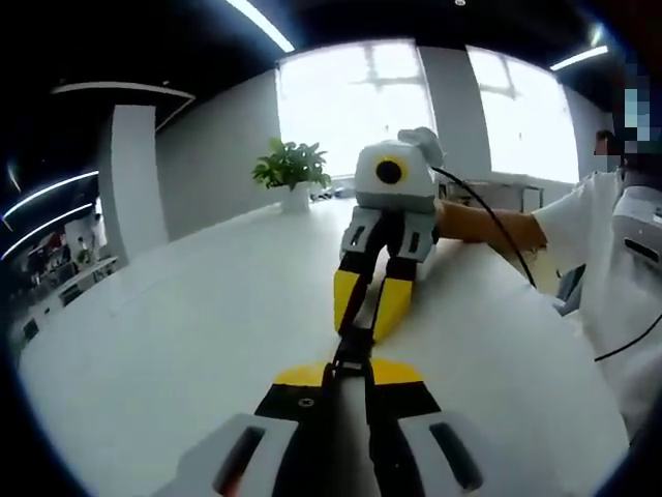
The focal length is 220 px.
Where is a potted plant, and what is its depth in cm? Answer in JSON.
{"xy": [293, 166], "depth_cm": 90.1}
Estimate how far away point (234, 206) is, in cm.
253.6
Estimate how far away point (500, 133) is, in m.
1.670
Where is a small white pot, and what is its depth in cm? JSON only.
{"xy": [295, 199], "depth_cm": 94.5}
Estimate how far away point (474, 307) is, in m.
0.165
